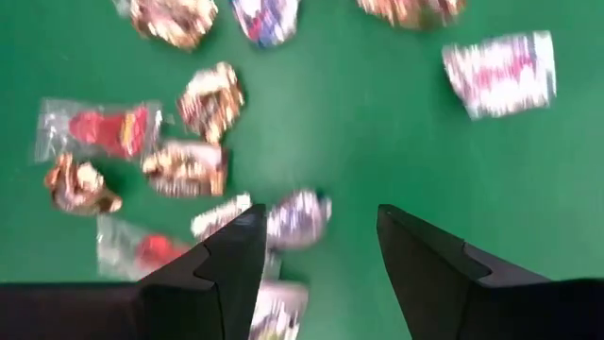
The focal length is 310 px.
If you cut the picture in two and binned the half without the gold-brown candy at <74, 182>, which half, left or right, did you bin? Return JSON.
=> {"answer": "right"}
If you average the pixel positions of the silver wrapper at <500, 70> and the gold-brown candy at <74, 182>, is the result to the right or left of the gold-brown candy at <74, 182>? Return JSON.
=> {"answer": "right"}
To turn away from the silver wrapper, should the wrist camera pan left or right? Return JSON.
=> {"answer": "left"}
